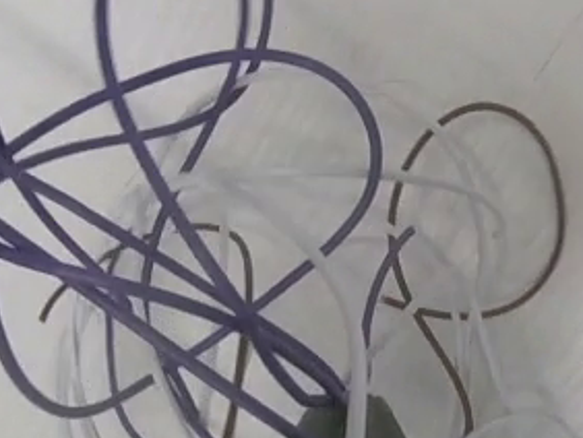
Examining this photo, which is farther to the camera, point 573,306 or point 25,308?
point 25,308

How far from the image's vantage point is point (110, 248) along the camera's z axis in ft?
0.80

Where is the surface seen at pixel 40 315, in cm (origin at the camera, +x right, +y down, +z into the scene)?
(-7.5, 2.9, 24.9)

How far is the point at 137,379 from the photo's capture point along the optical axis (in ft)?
0.78

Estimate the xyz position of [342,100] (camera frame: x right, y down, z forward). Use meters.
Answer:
(0.015, -0.033, 0.229)

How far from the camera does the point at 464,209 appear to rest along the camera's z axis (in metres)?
0.22

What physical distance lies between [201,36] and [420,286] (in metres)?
0.10

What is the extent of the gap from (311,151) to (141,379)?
0.271 feet

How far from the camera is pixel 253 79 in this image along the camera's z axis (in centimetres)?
23.6

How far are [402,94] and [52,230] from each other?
110 mm

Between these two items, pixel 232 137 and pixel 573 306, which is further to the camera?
pixel 232 137

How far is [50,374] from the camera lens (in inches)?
9.73

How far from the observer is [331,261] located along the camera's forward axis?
22.2cm

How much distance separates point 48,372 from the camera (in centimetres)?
24.7

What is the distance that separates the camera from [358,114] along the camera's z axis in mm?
228

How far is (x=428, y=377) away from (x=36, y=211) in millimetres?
127

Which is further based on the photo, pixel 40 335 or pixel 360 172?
pixel 40 335

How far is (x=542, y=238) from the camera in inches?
8.37

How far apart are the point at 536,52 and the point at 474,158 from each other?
0.104 ft

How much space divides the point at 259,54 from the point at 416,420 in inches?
4.38

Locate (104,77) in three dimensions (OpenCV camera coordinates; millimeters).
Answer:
(-54, -41, 248)
